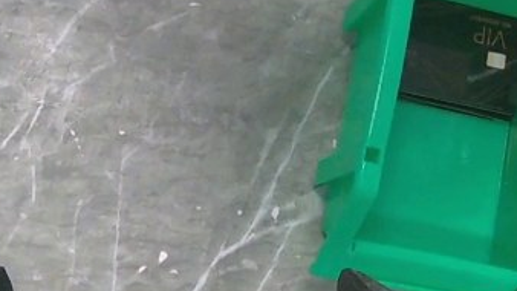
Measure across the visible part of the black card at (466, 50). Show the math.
Real size ≈ 6.0 cm
Edge pixels: (455, 110), (475, 8)
Apparent size = √((475 - 455)² + (110 - 8)²) = 104 px
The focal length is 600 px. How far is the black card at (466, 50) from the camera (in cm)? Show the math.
Depth = focal length · real size / apparent size = 600 · 6.0 / 104 = 34.6 cm
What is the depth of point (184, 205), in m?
0.332
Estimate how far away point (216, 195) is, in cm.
33.4
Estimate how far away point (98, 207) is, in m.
0.328
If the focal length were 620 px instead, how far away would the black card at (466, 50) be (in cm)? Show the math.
Depth = focal length · real size / apparent size = 620 · 6.0 / 104 = 35.8 cm
